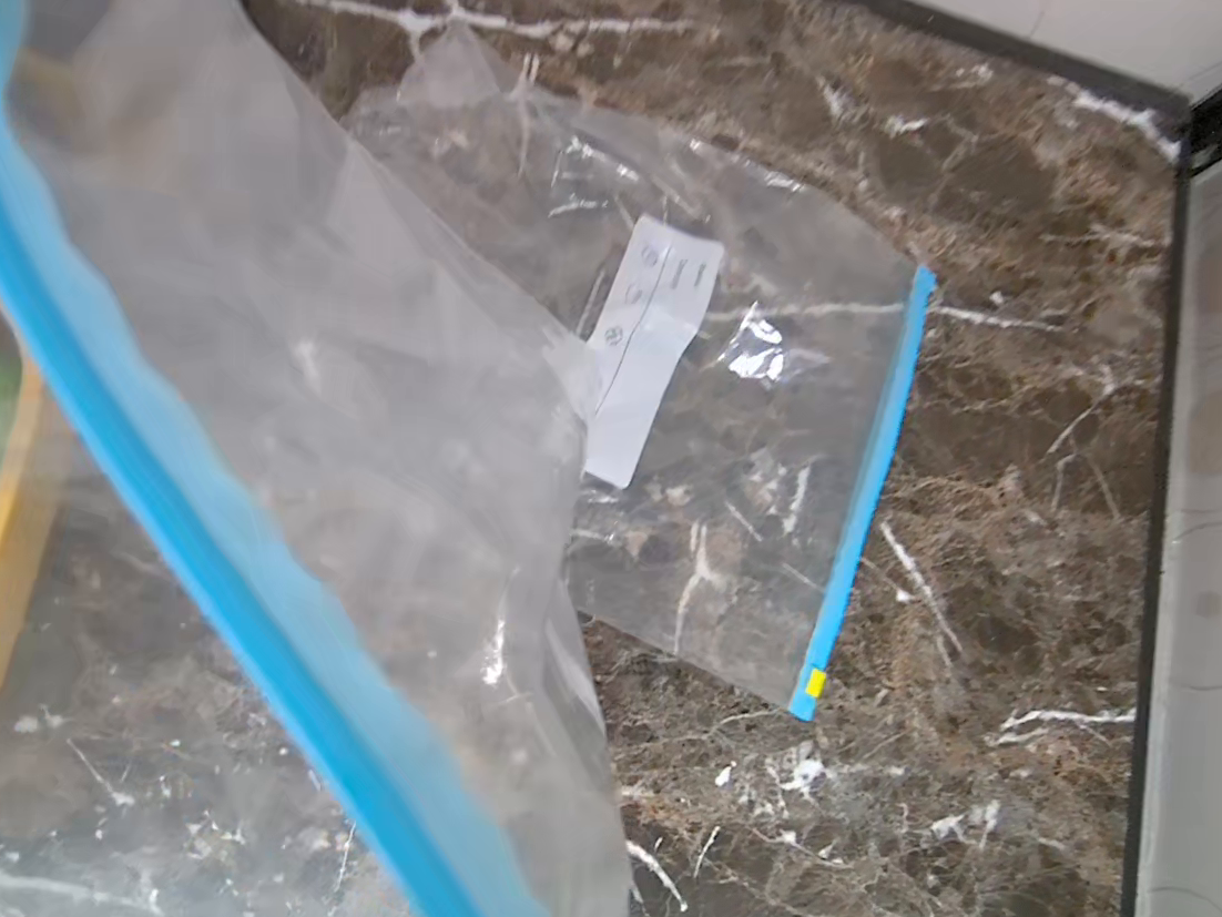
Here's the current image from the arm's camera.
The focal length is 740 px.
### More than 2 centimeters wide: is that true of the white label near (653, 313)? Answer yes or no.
yes

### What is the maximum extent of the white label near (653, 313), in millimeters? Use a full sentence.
The actual length of the white label near (653, 313) is close to 143 millimeters.

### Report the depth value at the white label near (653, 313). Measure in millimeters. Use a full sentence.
Measured from the camera, the white label near (653, 313) is 419 millimeters away.

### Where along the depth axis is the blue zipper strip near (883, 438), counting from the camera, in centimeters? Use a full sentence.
Looking through the camera, the blue zipper strip near (883, 438) is about 44.0 centimeters away.

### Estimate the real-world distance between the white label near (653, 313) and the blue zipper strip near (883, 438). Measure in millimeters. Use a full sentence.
A straight line from the white label near (653, 313) to the blue zipper strip near (883, 438) would be 153 millimeters long.

